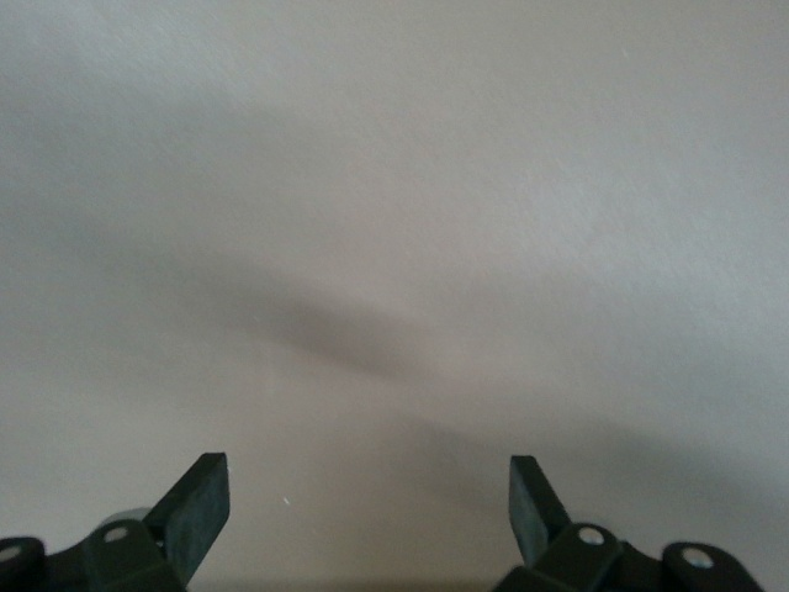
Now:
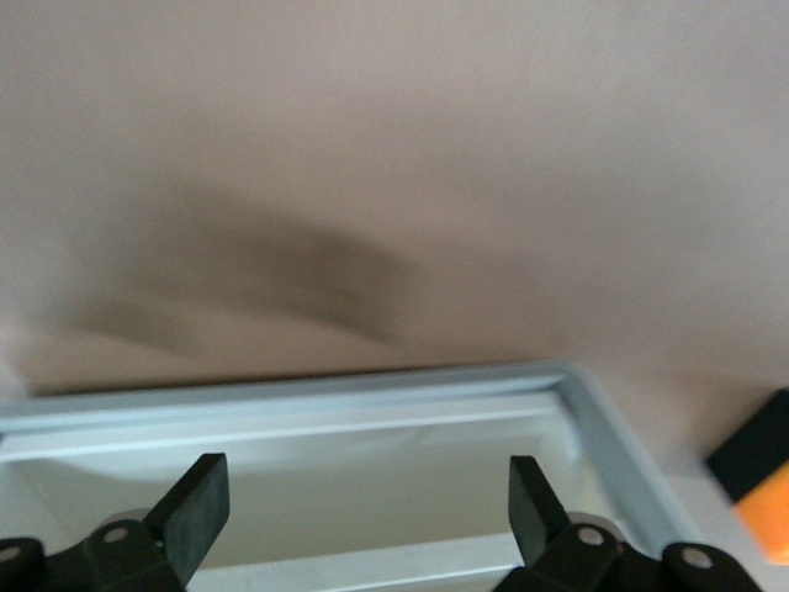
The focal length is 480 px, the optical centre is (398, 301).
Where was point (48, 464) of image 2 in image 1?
out of view
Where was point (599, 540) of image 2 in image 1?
on the gripper
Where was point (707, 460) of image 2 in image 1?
out of view
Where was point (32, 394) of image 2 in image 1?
out of view
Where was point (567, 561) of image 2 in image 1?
on the gripper
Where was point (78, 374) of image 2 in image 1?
out of view
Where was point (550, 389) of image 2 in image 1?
out of view
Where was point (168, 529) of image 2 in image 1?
on the gripper
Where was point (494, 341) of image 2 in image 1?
out of view
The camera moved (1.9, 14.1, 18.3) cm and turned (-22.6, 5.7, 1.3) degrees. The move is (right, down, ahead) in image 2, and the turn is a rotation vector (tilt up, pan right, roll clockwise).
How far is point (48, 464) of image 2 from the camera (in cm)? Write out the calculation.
Same point in image 1: out of view, so can't triangulate
Estimated depth ≈ 19.9 cm
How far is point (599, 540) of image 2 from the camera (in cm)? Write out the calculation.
Same point in image 1: it moves with the camera, so can't triangulate
Estimated depth ≈ 10.2 cm
